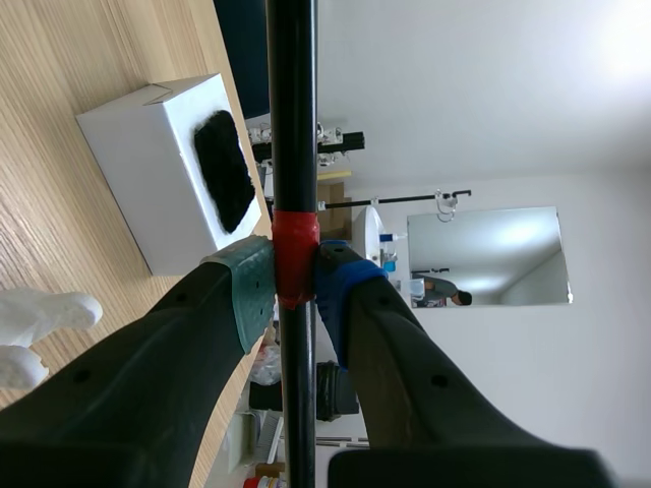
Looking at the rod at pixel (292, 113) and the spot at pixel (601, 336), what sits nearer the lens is the rod at pixel (292, 113).
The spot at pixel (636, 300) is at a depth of 239 cm.
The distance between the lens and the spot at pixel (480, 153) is 239 cm.
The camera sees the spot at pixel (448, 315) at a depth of 254 cm.
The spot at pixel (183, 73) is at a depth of 44 cm.
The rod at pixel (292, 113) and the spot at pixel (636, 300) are 297 cm apart.
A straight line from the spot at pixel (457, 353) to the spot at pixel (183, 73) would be 240 cm long.
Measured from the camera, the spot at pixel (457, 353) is 246 cm away.
